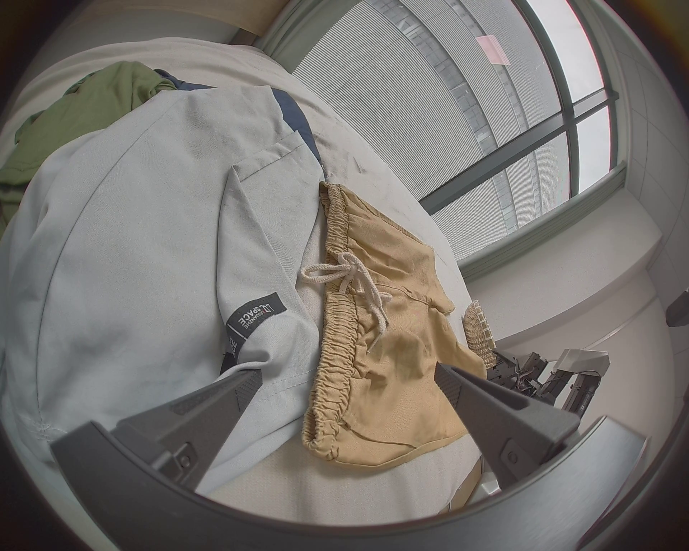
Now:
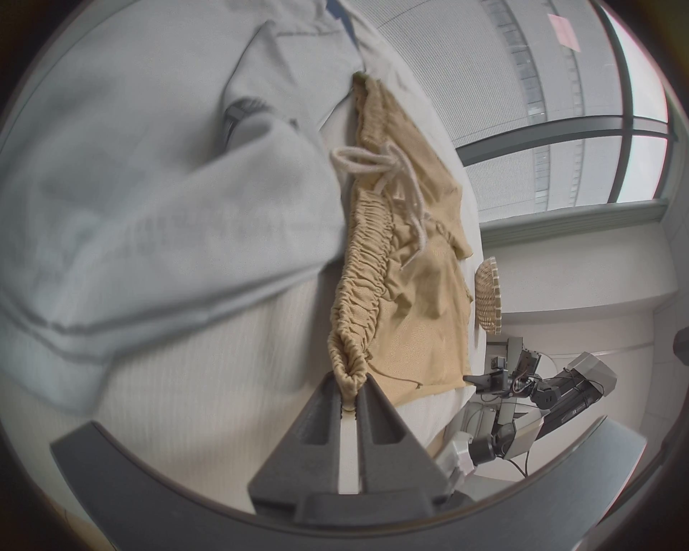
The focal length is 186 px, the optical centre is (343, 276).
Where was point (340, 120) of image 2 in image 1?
[311, 255]
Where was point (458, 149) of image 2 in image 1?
[422, 200]
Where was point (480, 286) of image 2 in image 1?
[471, 333]
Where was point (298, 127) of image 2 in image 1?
[280, 300]
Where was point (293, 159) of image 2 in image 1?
[283, 347]
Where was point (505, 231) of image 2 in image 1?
[486, 260]
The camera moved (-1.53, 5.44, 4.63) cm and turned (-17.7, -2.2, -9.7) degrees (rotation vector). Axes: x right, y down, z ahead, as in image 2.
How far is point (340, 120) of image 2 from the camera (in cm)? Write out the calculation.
Match in image 1: (311, 255)
Lens distortion: too large to triangulate
Estimated depth ≈ 13.8 cm
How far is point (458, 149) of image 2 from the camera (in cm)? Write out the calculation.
Match in image 1: (422, 200)
Lens distortion: too large to triangulate
Estimated depth ≈ 109.0 cm
